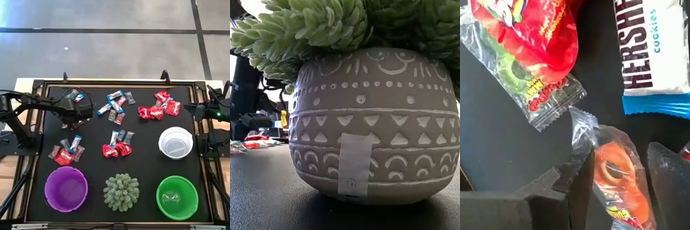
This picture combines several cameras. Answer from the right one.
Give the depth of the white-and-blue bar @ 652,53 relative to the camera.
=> Approx. 8.6 cm
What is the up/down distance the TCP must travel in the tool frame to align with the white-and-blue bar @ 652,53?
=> Up: 5.1 cm
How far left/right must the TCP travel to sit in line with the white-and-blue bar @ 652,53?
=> Right: 0.9 cm
